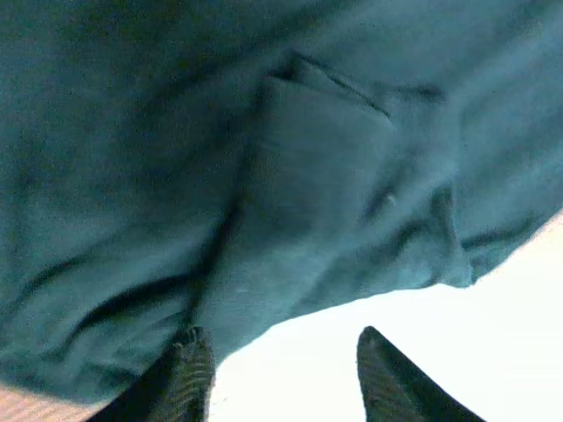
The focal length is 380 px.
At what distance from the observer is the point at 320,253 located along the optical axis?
0.169 meters

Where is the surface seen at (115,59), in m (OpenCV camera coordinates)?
(-0.069, -0.063, 0.158)

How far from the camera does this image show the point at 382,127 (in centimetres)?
16.3

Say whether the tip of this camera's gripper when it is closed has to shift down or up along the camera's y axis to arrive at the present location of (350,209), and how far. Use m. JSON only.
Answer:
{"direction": "up", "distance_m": 0.035}

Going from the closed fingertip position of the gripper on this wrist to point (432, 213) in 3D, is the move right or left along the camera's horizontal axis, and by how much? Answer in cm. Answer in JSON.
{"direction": "right", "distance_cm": 6.7}

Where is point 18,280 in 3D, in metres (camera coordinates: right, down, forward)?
(-0.117, 0.031, 0.168)

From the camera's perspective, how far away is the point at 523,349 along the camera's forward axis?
176 millimetres

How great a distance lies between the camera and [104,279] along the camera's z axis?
169 millimetres

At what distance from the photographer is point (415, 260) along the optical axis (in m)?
0.171

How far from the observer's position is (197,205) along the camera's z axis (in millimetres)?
166

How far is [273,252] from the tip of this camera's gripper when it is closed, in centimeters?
7.4

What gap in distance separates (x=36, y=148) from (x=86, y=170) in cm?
2.2

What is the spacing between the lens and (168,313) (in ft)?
0.563

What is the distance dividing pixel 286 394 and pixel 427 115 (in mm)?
141

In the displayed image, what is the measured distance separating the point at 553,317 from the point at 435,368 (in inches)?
2.33

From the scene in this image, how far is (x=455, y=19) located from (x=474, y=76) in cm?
2.5

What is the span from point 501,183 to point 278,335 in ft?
0.397

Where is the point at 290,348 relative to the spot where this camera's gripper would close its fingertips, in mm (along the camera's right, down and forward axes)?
(4, 29, 79)

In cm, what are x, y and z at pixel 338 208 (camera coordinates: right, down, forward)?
(2.5, -0.1, 16.7)

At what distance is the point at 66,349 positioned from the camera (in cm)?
17.3

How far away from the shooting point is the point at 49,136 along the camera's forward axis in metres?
0.161

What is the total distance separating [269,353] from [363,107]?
118 millimetres
